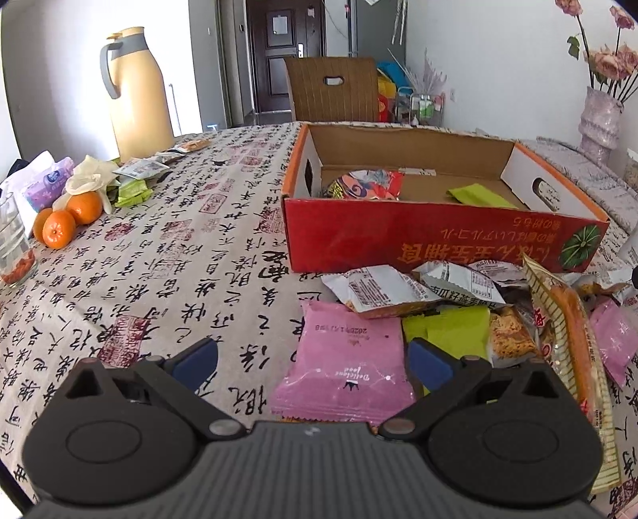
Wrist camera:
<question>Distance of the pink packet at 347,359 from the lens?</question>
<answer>15.1 centimeters</answer>
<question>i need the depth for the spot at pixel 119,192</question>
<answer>35.9 centimeters</answer>
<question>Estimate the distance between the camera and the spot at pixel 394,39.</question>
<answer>221.7 centimeters</answer>
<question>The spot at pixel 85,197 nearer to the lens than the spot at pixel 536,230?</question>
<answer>no</answer>
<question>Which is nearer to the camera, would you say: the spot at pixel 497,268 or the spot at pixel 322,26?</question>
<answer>the spot at pixel 497,268</answer>
